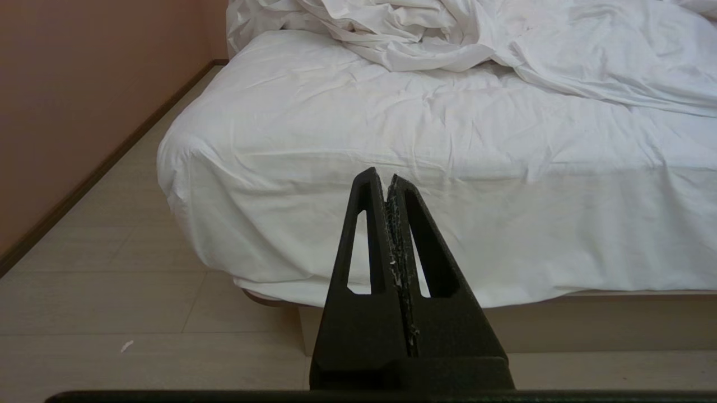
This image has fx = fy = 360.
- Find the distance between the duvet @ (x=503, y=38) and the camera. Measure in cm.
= 61.7
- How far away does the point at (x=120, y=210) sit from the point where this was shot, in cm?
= 121.6
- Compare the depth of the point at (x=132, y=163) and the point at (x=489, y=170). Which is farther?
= point at (x=132, y=163)
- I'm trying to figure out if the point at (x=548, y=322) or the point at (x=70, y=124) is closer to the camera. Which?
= point at (x=548, y=322)
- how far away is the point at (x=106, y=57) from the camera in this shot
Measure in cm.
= 140.7
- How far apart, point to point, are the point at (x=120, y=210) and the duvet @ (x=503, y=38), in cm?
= 124.8
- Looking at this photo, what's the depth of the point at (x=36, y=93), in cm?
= 110.5
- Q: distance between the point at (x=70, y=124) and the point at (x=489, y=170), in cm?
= 140.5
